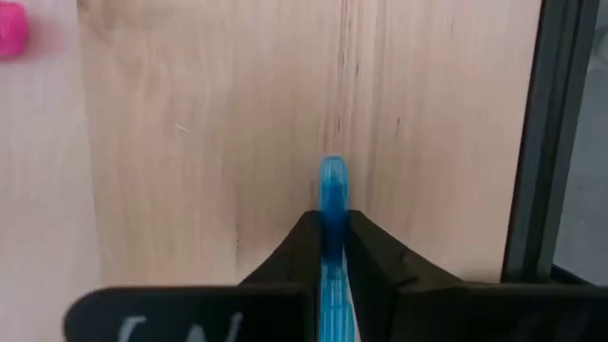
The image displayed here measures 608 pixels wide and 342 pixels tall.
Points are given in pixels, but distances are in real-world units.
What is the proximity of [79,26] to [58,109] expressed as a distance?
0.077 ft

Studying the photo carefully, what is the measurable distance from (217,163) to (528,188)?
0.096 metres

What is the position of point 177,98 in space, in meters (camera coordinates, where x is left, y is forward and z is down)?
(0.036, 0.085, -0.021)

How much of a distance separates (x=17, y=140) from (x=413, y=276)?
0.111 meters

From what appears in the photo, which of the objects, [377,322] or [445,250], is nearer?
[377,322]

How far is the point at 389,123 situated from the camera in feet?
0.290

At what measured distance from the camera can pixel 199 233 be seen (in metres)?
0.093

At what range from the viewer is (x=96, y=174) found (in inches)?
3.49

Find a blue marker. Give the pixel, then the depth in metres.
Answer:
(332, 205), 0.091 metres

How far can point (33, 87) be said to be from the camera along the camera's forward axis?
84 millimetres

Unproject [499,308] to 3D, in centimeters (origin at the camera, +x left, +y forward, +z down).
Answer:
(-2.3, 3.6, 1.6)

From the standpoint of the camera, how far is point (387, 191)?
9.2cm

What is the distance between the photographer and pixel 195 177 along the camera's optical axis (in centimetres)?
9.0

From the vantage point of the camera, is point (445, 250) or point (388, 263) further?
point (445, 250)

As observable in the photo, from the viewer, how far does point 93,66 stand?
83 mm

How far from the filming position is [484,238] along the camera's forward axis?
0.096 metres

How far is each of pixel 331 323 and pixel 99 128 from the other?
0.091 m
